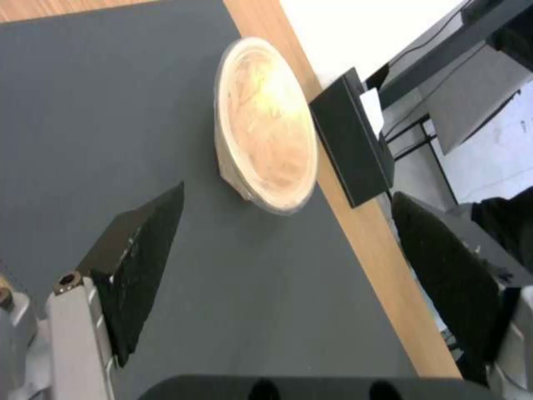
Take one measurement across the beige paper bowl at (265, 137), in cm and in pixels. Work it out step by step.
Real size ~ 18.8 cm
Opposite edges: (264, 40), (267, 210)
Size in the image = sqrt((267 - 264)**2 + (210 - 40)**2) = 170 px
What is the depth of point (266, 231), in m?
0.35
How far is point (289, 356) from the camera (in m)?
0.32
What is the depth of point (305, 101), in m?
0.39
